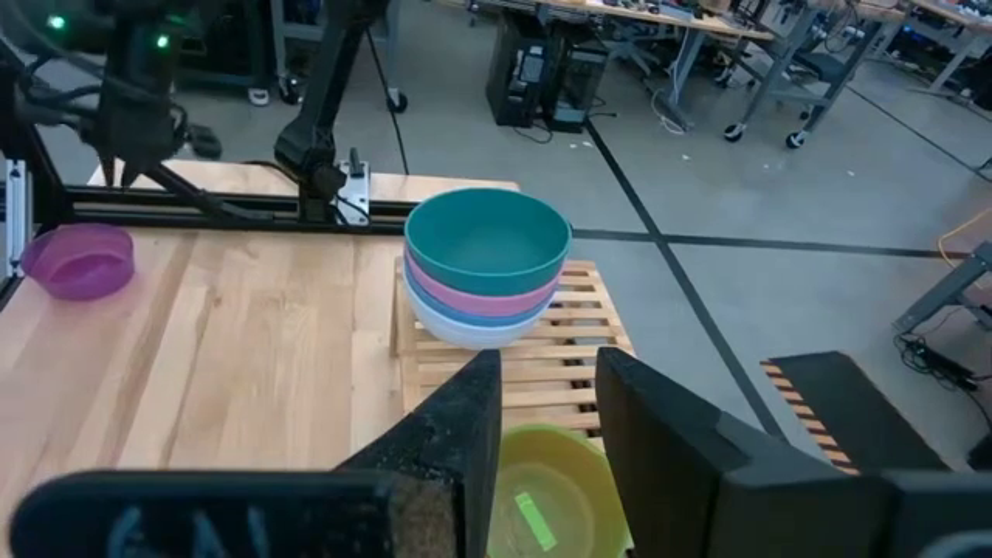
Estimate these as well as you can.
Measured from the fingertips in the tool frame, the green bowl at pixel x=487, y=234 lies 2.2 centimeters left, 8.1 centimeters down and 40.4 centimeters forward.
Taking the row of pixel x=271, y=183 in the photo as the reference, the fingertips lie below it.
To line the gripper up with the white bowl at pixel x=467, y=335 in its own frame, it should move 3.8 centimeters left and 14.5 centimeters down.
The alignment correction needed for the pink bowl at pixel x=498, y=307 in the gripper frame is 1.1 centimeters left and 11.2 centimeters down.
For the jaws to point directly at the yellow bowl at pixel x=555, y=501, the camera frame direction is down.
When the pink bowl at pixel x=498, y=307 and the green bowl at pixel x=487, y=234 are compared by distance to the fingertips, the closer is the pink bowl.
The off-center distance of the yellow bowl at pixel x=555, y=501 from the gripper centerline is 3.5 centimeters right.
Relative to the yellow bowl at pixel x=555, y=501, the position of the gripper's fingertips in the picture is higher.
